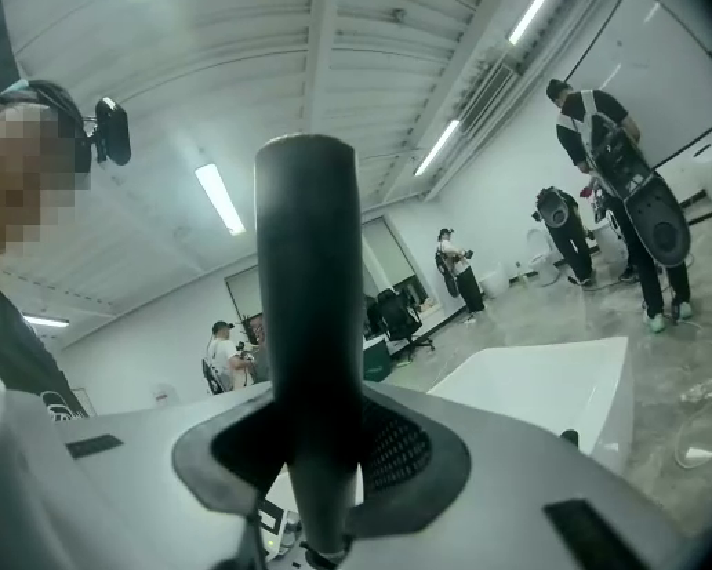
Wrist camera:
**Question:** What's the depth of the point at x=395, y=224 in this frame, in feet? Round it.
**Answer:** 13 feet

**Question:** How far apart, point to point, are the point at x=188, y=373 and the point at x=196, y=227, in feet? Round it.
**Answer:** 7 feet

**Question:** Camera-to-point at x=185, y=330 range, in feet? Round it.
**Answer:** 8 feet

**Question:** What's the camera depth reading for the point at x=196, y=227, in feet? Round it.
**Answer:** 6 feet

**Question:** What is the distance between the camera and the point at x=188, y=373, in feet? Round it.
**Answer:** 8 feet

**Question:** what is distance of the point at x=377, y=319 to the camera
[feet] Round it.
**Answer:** 12 feet

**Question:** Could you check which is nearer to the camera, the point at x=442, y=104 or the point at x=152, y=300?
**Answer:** The point at x=442, y=104

